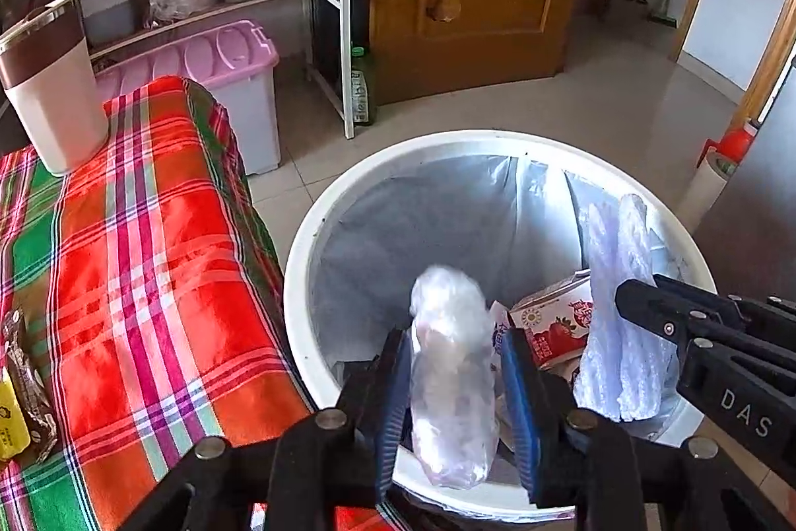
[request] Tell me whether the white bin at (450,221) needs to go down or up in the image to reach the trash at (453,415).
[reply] down
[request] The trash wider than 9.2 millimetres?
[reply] Yes
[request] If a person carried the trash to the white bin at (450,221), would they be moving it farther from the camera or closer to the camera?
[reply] farther
